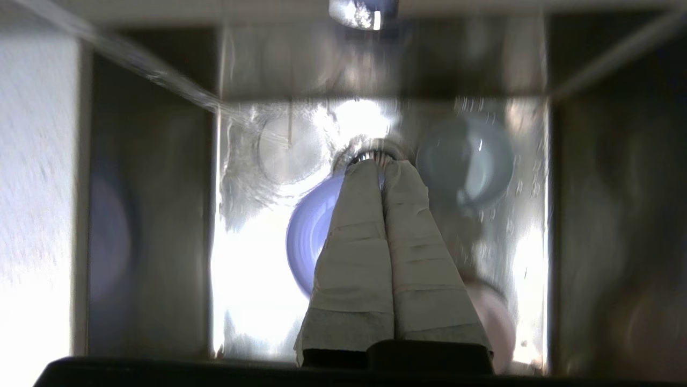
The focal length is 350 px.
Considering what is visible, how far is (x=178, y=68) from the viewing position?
39.1 centimetres

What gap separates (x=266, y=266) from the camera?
496 millimetres

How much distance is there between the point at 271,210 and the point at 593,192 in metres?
0.40

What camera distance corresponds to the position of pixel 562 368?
423 millimetres

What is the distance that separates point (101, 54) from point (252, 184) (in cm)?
23.5

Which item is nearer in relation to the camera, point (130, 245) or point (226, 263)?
point (130, 245)

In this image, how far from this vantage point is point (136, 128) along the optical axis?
1.180ft

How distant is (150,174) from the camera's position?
15.04 inches

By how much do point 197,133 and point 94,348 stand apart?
27.4 cm

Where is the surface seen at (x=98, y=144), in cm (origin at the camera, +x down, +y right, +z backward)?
(-4.7, -22.7, -31.5)

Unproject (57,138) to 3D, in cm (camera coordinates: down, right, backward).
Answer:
(-4.9, -24.7, -29.3)

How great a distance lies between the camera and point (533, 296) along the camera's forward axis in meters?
0.44

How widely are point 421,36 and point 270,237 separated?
1.067ft

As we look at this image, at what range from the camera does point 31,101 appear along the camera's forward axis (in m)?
0.29

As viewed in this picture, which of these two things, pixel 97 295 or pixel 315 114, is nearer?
pixel 97 295

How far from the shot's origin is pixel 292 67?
393mm

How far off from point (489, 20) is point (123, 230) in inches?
15.68

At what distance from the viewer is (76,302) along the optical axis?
28.9 centimetres

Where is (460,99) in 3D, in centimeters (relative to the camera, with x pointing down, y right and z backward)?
(-12.9, 15.5, -46.2)

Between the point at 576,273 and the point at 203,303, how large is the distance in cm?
48.4
